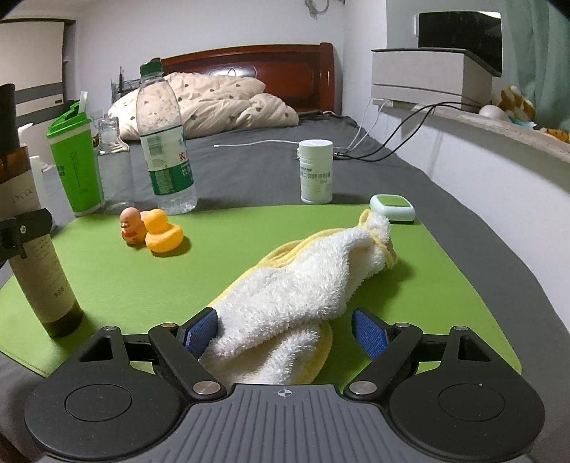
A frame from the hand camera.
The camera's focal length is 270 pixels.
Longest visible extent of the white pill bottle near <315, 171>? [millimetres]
around 90 mm

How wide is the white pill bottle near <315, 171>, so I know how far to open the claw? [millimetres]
around 45 mm

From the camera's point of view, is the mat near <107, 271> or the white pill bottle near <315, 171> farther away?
the white pill bottle

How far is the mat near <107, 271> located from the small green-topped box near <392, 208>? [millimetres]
around 337 mm

